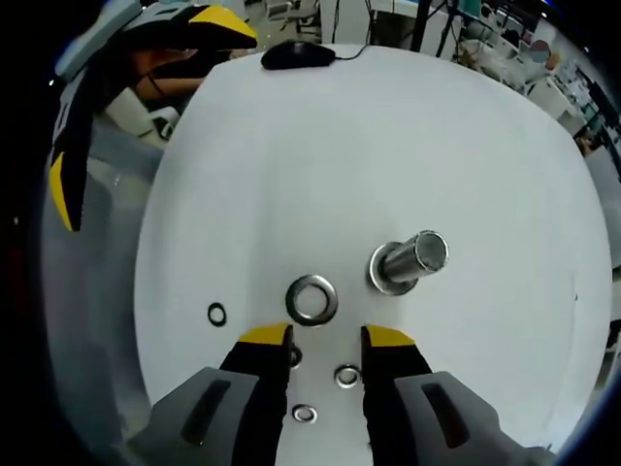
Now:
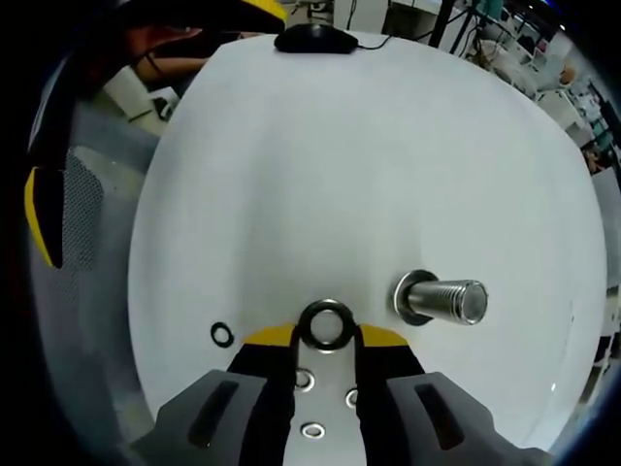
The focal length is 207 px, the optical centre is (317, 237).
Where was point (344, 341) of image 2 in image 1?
[329, 315]
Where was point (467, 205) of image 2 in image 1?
[442, 186]
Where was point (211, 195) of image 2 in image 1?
[209, 195]
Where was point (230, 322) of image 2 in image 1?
[225, 303]
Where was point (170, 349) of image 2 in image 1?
[171, 336]
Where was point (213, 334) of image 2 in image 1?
[210, 314]
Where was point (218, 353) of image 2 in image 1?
[214, 333]
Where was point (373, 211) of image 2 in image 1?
[349, 196]
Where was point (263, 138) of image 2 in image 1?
[253, 144]
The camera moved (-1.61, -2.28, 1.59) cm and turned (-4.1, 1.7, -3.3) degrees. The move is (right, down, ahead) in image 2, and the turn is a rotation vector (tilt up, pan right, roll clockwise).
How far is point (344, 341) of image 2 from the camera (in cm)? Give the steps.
Match in image 1: (329, 315)
Lens distortion: too large to triangulate
Depth by eye ≈ 11.8 cm
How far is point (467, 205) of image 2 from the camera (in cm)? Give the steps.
Match in image 1: (442, 186)
Lens distortion: too large to triangulate
Depth by eye ≈ 13.7 cm
